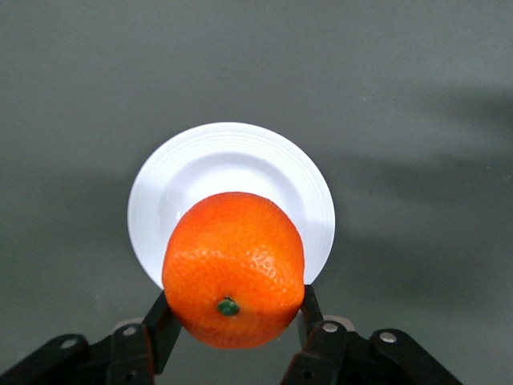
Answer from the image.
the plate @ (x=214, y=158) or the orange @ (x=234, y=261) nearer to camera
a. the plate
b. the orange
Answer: b. the orange
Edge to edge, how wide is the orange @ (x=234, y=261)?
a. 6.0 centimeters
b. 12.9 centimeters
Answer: a. 6.0 centimeters
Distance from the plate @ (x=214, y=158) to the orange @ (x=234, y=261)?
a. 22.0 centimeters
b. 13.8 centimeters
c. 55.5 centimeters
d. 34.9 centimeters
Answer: a. 22.0 centimeters
